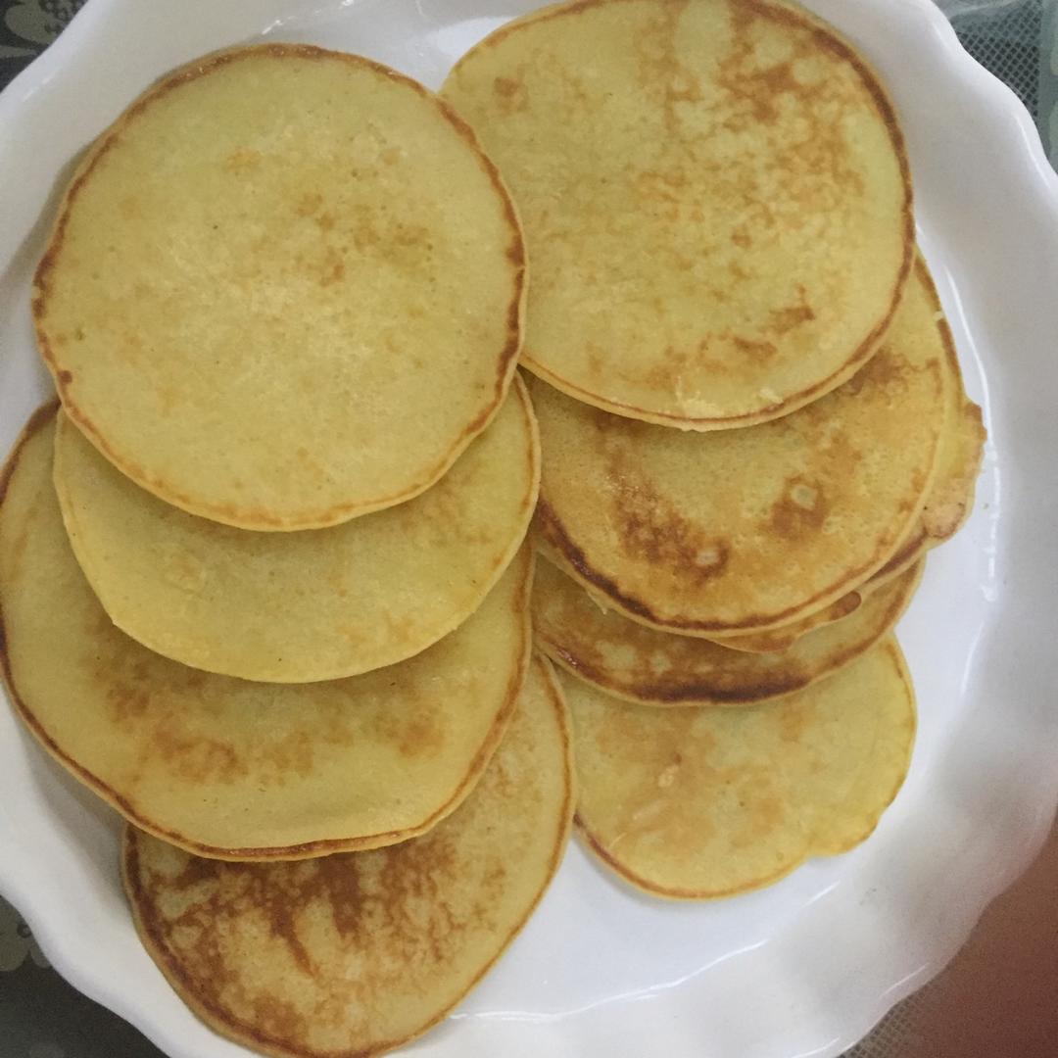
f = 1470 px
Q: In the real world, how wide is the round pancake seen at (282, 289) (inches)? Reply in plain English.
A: It measures about 4.2 inches.
